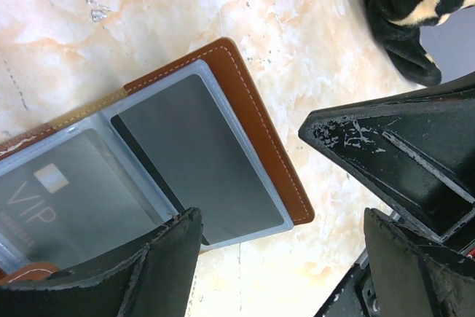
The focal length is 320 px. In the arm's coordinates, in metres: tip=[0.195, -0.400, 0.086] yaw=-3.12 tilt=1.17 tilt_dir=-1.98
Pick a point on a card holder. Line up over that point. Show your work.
Card holder: at (140, 140)
Spot straight below the gripper: (258, 215)
Error right in the picture ≈ -0.052 m
Error up in the picture ≈ 0.034 m
Picture right, in the arm's axes = (cos(yaw), sin(yaw)) = (cos(-3.12), sin(-3.12)) = (-1.000, -0.022)
Picture up, in the arm's axes = (-sin(yaw), cos(yaw)) = (0.022, -1.000)
Move = error right × picture right + error up × picture up = -0.052 × (-1.000, -0.022) + 0.034 × (0.022, -1.000) = (0.053, -0.033) m
New position = tip + move = (0.195, -0.400) + (0.053, -0.033) = (0.248, -0.433) m
Distance to move = √(0.053² + (-0.033)²) = 0.062 m
Lined up to begin with (within 0.02 m)? 0.062 ≥ 0.02, so no
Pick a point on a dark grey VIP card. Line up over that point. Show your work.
Dark grey VIP card: at (67, 207)
Spot straight below the gripper: (258, 215)
Error right in the picture ≈ -0.076 m
Error up in the picture ≈ 0.004 m
Picture right, in the arm's axes = (cos(yaw), sin(yaw)) = (cos(-3.12), sin(-3.12)) = (-1.000, -0.022)
Picture up, in the arm's axes = (-sin(yaw), cos(yaw)) = (0.022, -1.000)
Move = error right × picture right + error up × picture up = -0.076 × (-1.000, -0.022) + 0.004 × (0.022, -1.000) = (0.076, -0.002) m
New position = tip + move = (0.195, -0.400) + (0.076, -0.002) = (0.271, -0.402) m
Distance to move = √(0.076² + (-0.002)²) = 0.076 m
Lined up to begin with (within 0.02 m)? 0.076 ≥ 0.02, so no
